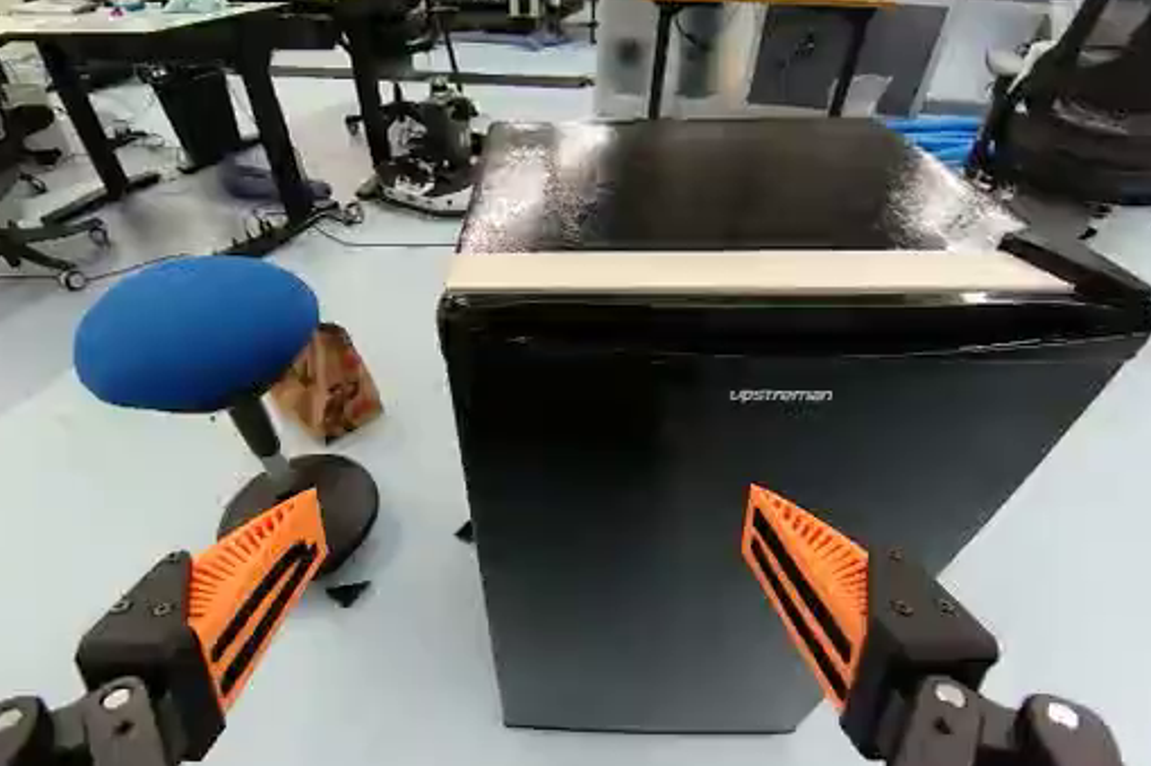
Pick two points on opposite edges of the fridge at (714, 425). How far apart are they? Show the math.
Real size ≈ 45.2 cm
Endpoints: (457, 425), (1070, 425)
Size in pixels = 1070 - 457 = 613 px
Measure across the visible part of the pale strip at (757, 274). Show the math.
Real size ≈ 41.8 cm
Endpoints: (448, 274), (1050, 274)
Size in pixels = 1050 - 448 = 602 px
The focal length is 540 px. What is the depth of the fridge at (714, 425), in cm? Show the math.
Depth = focal length × real size / size in pixels = 540 × 45.2 / 613 = 39.8 cm
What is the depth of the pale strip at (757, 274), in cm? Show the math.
Depth = focal length × real size / size in pixels = 540 × 41.8 / 602 = 37.5 cm
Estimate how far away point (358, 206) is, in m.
2.397
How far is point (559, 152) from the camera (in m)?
0.561
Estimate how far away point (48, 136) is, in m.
2.076
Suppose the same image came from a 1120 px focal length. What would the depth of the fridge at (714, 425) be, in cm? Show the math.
Depth = focal length × real size / size in pixels = 1120 × 45.2 / 613 = 82.6 cm
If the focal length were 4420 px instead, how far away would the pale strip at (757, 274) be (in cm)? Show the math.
Depth = focal length × real size / size in pixels = 4420 × 41.8 / 602 = 306.9 cm
